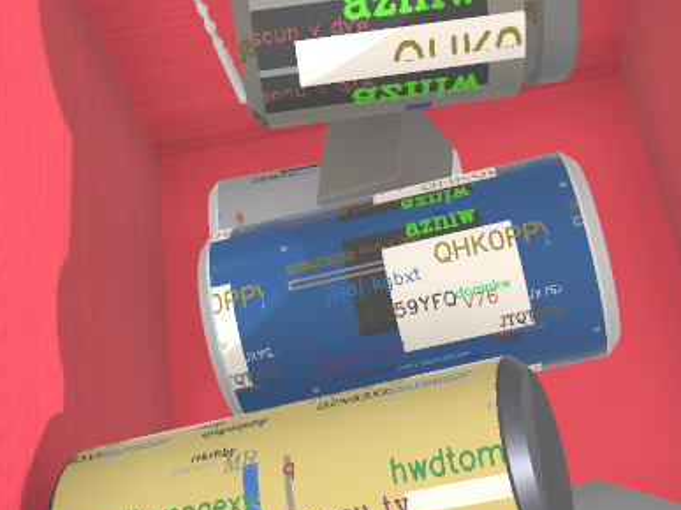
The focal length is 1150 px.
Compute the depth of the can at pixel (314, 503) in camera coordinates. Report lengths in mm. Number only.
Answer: 279
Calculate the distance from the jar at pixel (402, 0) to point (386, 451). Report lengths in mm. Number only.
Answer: 161
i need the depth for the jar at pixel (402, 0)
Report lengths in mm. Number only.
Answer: 371
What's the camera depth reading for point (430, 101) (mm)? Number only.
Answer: 400
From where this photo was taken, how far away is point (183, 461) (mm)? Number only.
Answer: 299
